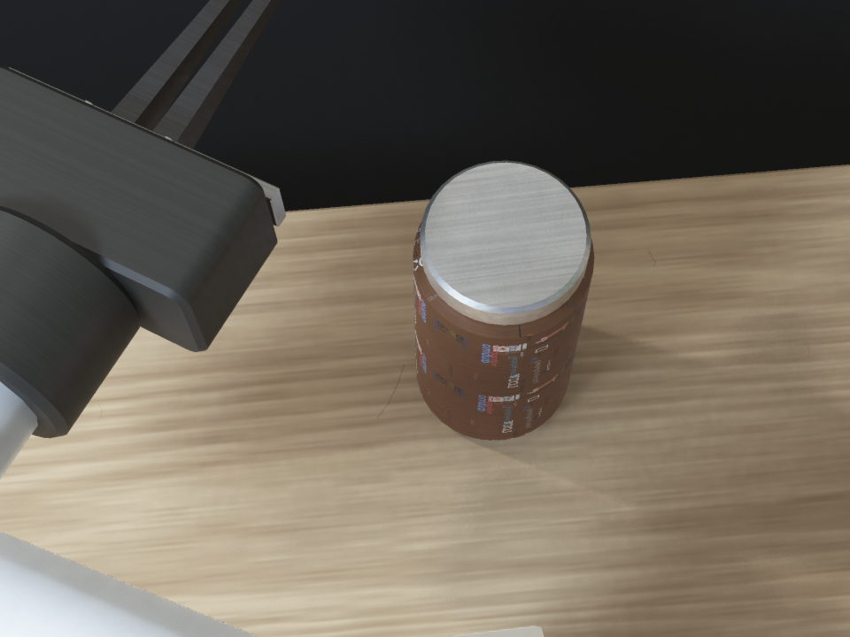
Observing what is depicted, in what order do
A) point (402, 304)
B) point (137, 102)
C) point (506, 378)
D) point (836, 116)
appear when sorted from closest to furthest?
1. point (137, 102)
2. point (506, 378)
3. point (402, 304)
4. point (836, 116)

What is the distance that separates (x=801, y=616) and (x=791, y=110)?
446mm

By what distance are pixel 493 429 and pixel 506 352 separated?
0.096 metres

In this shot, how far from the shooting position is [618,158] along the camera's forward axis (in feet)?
3.666

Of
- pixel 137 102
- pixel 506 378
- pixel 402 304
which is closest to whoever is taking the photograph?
pixel 137 102

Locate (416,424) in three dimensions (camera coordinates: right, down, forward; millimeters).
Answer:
(-4, 51, 772)

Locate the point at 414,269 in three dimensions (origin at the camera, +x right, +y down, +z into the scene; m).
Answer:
(-0.004, -0.020, 0.658)

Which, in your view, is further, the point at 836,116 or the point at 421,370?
the point at 836,116

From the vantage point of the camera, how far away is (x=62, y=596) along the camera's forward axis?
0.371 m

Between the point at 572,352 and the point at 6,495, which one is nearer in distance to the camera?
the point at 572,352

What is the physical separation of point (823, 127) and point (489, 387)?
1.646 feet

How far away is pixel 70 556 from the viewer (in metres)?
0.747

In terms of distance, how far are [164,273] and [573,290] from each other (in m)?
0.182

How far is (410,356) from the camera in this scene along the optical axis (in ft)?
2.579

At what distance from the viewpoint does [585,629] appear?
732 mm

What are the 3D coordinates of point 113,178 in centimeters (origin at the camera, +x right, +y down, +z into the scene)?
(-10.7, -4.8, 55.1)

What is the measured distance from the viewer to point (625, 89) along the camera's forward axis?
103.2cm

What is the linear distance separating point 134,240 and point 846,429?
15.24 inches

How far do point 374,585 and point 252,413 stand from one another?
0.103 meters

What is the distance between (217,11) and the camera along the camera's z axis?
0.605 metres

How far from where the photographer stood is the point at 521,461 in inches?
30.09

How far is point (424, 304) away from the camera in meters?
0.662

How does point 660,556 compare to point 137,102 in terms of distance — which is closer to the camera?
point 137,102
